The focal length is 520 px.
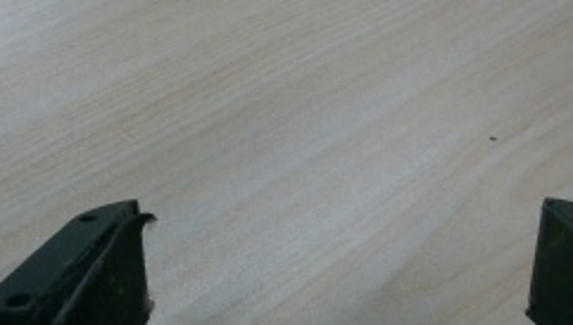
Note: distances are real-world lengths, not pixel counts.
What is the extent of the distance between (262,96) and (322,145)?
0.081 ft

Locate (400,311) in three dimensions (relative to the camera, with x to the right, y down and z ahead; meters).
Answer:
(0.029, 0.038, 0.128)

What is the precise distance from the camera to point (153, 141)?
0.149 meters

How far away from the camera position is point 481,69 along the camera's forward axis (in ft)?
0.562

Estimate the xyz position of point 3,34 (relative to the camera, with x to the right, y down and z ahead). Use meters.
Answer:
(-0.088, -0.040, 0.166)

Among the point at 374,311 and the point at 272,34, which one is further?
the point at 272,34

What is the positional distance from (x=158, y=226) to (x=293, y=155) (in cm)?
4.3

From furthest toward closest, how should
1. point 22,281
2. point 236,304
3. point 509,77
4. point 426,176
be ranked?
point 509,77 > point 426,176 > point 236,304 > point 22,281

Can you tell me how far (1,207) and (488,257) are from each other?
13.0 centimetres

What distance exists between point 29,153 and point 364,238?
95 millimetres

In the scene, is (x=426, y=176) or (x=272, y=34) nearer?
(x=426, y=176)

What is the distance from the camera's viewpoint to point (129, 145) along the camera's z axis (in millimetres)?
148

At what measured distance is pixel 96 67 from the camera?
161 millimetres

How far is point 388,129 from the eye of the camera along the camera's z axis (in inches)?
6.17

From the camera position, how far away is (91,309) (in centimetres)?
7.6

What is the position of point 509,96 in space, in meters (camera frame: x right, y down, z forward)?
(0.073, -0.022, 0.167)

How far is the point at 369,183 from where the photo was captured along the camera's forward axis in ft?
0.481

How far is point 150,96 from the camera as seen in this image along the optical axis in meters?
0.157

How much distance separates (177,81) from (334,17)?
58 millimetres

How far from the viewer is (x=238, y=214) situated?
0.139 meters

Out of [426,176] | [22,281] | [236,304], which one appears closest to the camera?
[22,281]

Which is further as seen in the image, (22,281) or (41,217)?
(41,217)

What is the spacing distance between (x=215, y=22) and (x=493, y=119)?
9.5cm
